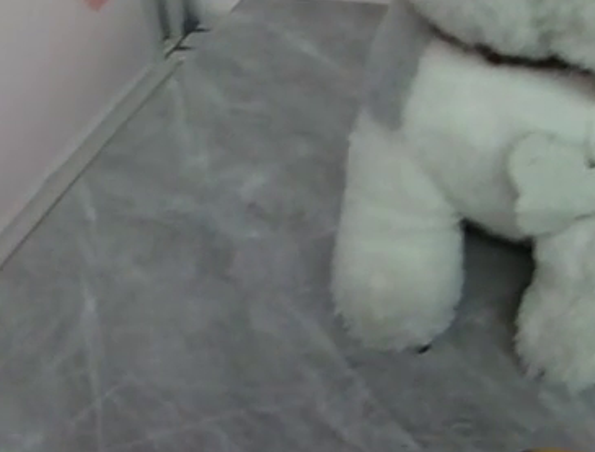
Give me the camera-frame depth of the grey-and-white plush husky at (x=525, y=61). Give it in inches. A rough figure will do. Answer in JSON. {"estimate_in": 7}
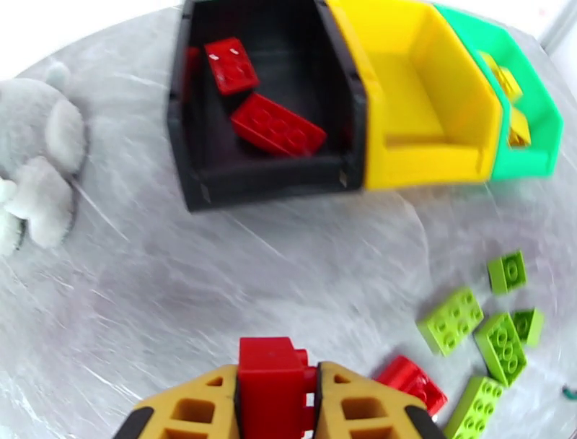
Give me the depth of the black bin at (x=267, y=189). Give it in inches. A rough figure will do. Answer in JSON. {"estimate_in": 8}
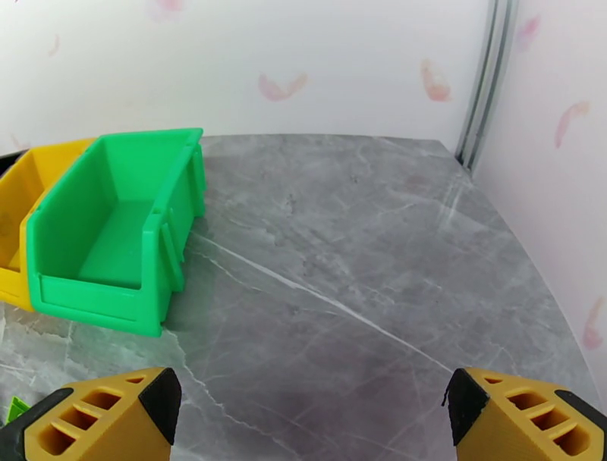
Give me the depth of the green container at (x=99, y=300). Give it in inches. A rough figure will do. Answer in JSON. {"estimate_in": 7}
